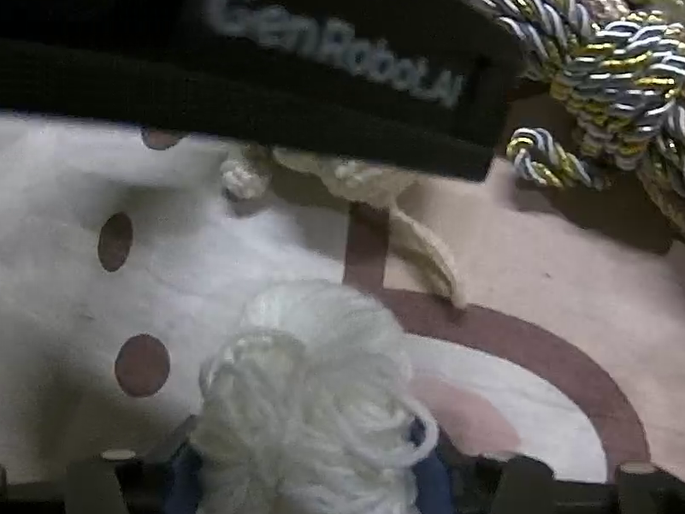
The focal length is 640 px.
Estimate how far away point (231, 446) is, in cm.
12.0
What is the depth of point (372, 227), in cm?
18.0
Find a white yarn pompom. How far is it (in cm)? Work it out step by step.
Position in the image: (311, 410)
Endpoints: (202, 394), (435, 444)
Apparent size = √((435 - 202)² + (444 - 394)²) = 238 px
Physical size ≈ 4.7 cm
Depth = focal length · physical size / apparent size = 640 · 4.7 / 238 = 12.6 cm
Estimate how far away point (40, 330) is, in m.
0.218
